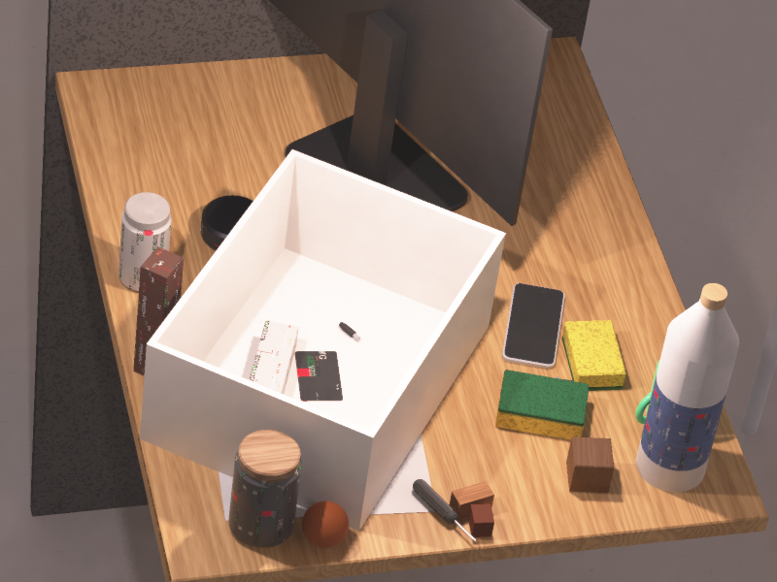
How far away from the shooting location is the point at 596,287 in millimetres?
4093

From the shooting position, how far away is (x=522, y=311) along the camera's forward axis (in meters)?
4.035

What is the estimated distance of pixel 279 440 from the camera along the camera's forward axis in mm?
3659

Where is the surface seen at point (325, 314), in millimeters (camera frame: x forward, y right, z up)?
(4001, -81, -31)

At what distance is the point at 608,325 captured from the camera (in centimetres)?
400.0

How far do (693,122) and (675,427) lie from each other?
6.840 ft

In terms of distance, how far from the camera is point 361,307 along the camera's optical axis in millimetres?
4017

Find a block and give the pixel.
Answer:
(470,498)

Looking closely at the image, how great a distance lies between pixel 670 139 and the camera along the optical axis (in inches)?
226.26

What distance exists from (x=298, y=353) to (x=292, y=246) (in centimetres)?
18.6

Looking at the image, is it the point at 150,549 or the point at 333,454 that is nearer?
the point at 333,454

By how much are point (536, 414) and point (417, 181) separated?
0.461 m

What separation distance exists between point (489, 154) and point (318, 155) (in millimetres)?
342

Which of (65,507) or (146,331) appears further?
(65,507)

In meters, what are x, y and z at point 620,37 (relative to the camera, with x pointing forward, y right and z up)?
(5.940, 0.444, 0.487)

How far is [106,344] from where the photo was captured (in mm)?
4696

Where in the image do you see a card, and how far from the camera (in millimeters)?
(319,375), 3922 millimeters

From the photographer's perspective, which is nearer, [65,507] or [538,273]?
[538,273]

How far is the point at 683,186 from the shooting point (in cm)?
565.8
